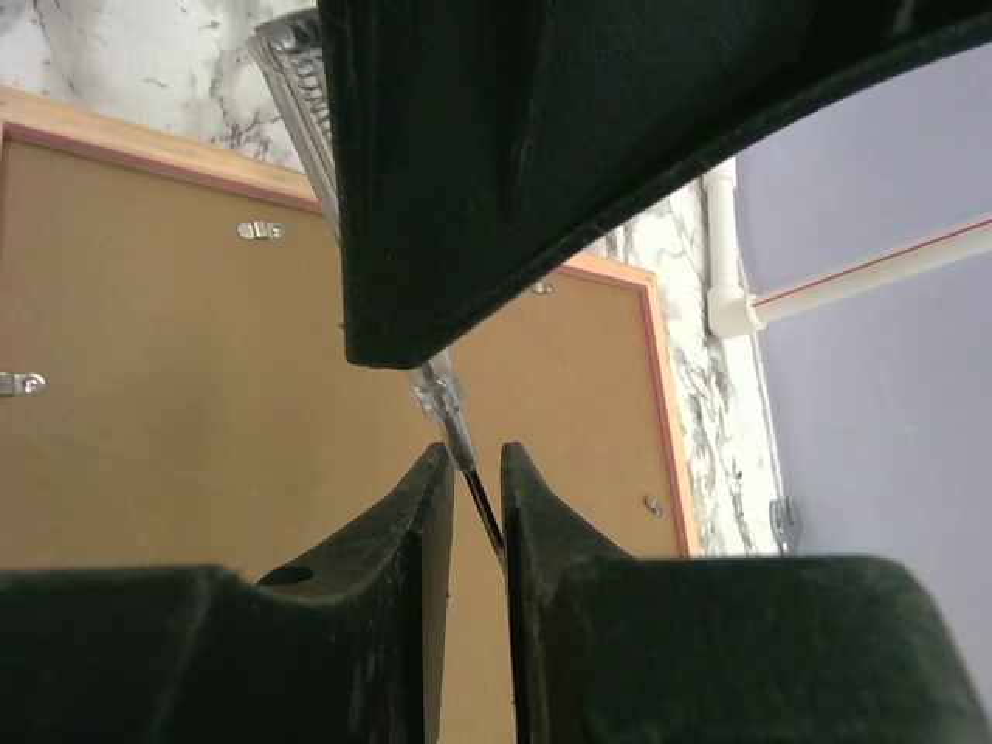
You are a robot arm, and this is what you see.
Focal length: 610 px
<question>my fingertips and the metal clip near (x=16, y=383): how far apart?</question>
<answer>189 mm.</answer>
